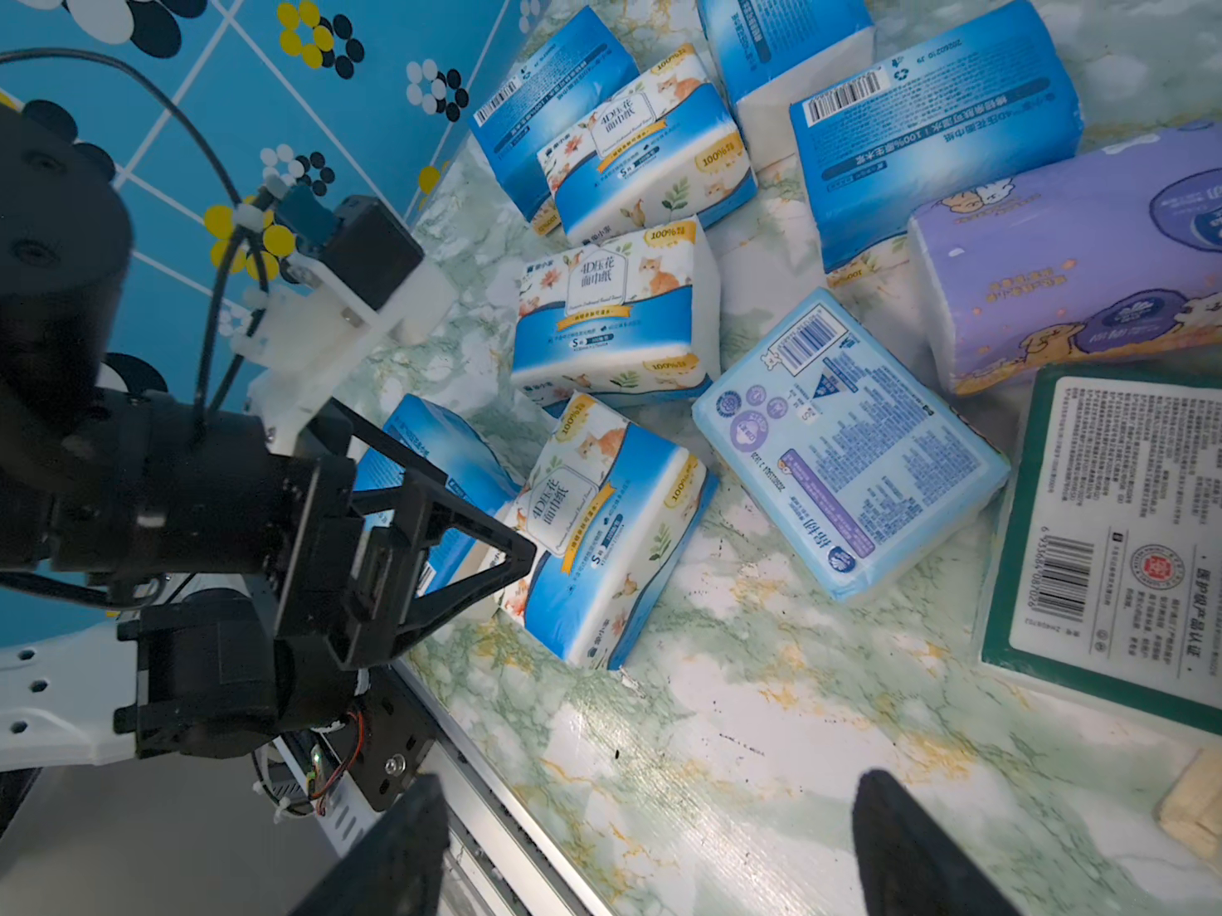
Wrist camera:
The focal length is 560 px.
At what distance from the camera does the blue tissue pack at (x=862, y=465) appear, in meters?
approx. 0.278 m

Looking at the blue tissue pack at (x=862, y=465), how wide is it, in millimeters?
approx. 135 mm

